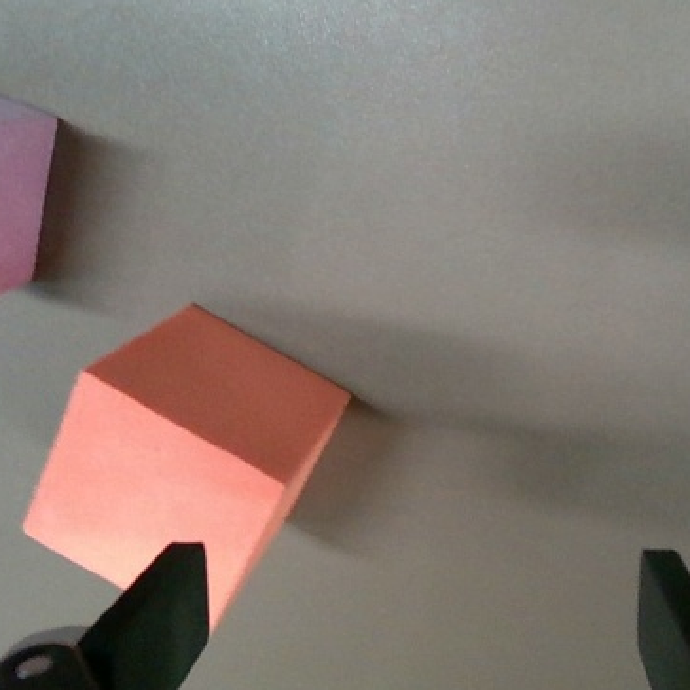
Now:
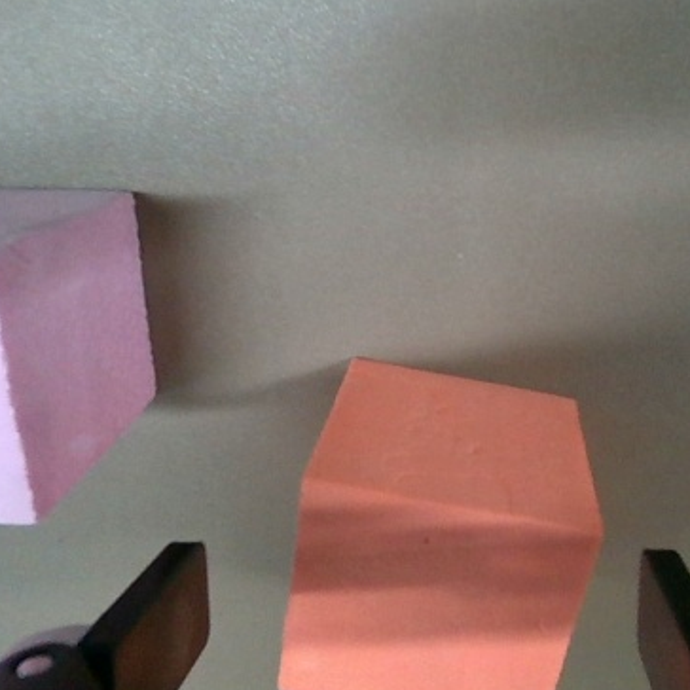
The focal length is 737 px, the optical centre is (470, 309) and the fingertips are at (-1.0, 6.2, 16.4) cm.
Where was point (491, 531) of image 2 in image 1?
[207, 459]
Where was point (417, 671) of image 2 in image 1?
[127, 549]
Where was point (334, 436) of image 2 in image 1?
[128, 351]
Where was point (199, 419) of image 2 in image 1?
[57, 310]
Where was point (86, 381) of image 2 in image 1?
out of view
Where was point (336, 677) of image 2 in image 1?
[66, 534]
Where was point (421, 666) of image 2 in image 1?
[132, 547]
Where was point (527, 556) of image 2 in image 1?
[228, 487]
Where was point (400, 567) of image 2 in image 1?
[135, 464]
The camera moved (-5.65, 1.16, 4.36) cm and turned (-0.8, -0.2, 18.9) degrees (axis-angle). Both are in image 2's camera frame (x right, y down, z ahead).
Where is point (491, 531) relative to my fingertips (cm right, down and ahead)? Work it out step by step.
Match in image 1: (207, 459)
Lens distortion: small
Corrected for the turn = (207, 459) rotated by (0.8, 0.2, -18.9) degrees = (272, 525)
Parallax in x = 272 − 491 = -219 px
Pixels from centre = 272 − 470 = -198 px
Depth = (focal length × move right − pixels from centre × move ahead) / parallax = (737 × (-5.65) − (-198) × 4.36) / (-219) = (-4164.05 − (-863.28)) / (-219) = -3300.77 / (-219) = 15.1 cm
Right of the camera = (x − centre x) × depth / focal length = (491 − 470) × 15.1 / 737 = 0.4 cm
Down from the camera = (y − centre y) × depth / focal length = (531 − 309) × 15.1 / 737 = 4.5 cm
From the fingertips = (right, down, depth) − fingertips = (0.4, 4.5, 15.1) − (-1.0, 6.2, 16.4) = (1.4, -1.7, -1.3) cm
Between the fingers? maybe
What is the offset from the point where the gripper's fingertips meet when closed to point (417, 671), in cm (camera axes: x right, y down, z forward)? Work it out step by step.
Match in image 1: (127, 549)
Lens distortion: small
Corrected for the turn = (127, 549) rotated by (0.8, 0.2, -18.9) degrees = (226, 634)
Parallax in x = 226 − 417 = -191 px
Pixels from centre = 226 − 470 = -244 px
Depth = (focal length × move right − pixels from centre × move ahead) / parallax = (737 × (-5.65) − (-244) × 4.36) / (-191) = (-4164.05 − (-1063.84)) / (-191) = -3100.21 / (-191) = 16.2 cm
Right of the camera = (x − centre x) × depth / focal length = (417 − 470) × 16.2 / 737 = -1.2 cm
Down from the camera = (y − centre y) × depth / focal length = (671 − 309) × 16.2 / 737 = 8.0 cm
From the fingertips = (right, down, depth) − fingertips = (-1.2, 8.0, 16.2) − (-1.0, 6.2, 16.4) = (-0.2, 1.8, -0.2) cm
Between the fingers? maybe
